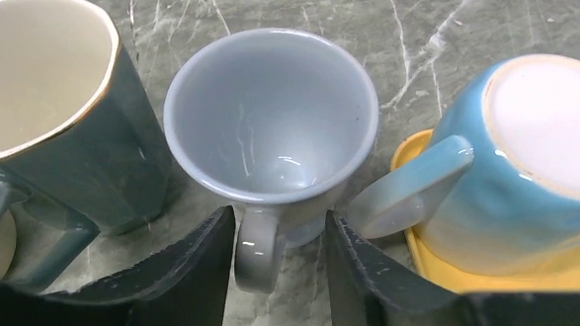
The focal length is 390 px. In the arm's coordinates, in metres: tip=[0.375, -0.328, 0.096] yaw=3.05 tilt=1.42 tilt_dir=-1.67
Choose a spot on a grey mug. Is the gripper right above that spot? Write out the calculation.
Grey mug: at (73, 145)
Where the gripper would land: (279, 218)
Error right in the picture ≈ -0.074 m
Error up in the picture ≈ 0.016 m
Picture right, in the arm's axes = (cos(yaw), sin(yaw)) = (cos(3.05), sin(3.05)) = (-0.996, 0.091)
Picture up, in the arm's axes = (-sin(yaw), cos(yaw)) = (-0.091, -0.996)
Move = error right * picture right + error up * picture up = -0.074 * (-0.996, 0.091) + 0.016 * (-0.091, -0.996) = (0.072, -0.023) m
Goal = tip + move = (0.375, -0.328) + (0.072, -0.023) = (0.447, -0.351) m
Length of the move = sqrt(0.072^2 + (-0.023)^2) = 0.076 m
Lined up (within 0.02 m)? 0.076 >= 0.02, so no
